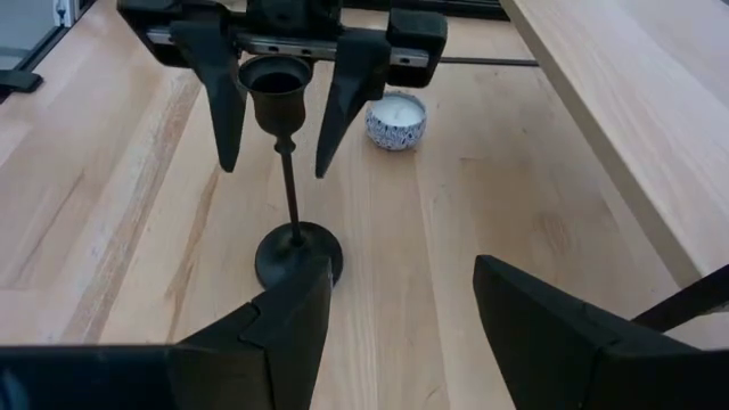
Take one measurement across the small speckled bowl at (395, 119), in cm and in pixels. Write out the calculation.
Real size ~ 5.8 cm
Opposite edges: (366, 121), (425, 121)
Size in pixels = 425 - 366 = 59 px
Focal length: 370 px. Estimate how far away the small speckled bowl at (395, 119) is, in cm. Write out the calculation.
Depth = focal length * real size / size in pixels = 370 * 5.8 / 59 = 36.4 cm
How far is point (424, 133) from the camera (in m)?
0.40
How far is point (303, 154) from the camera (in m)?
0.36
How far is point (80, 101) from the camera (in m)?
0.38
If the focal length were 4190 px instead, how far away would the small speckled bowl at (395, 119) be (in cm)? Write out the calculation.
Depth = focal length * real size / size in pixels = 4190 * 5.8 / 59 = 411.9 cm
